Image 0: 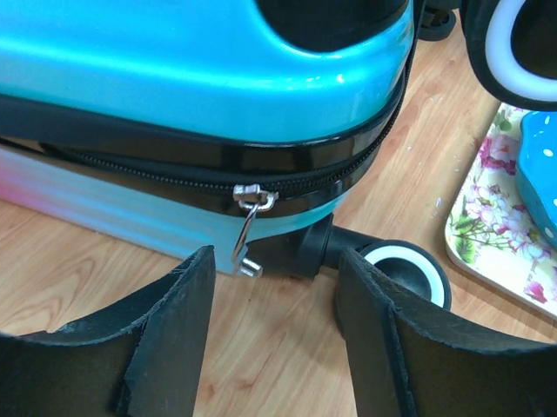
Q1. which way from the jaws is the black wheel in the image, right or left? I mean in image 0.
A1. Right

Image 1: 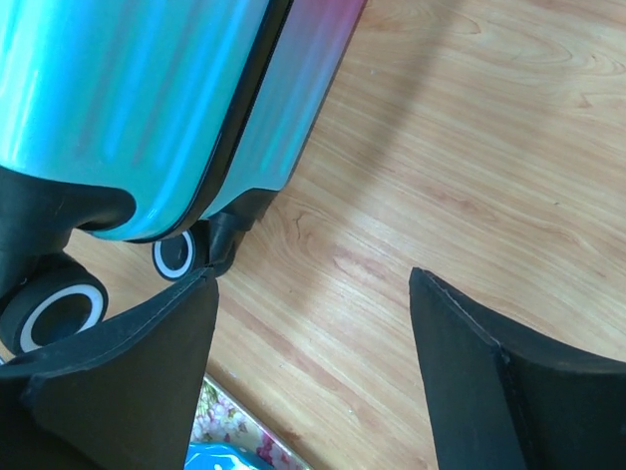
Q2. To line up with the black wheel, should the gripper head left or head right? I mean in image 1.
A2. Left

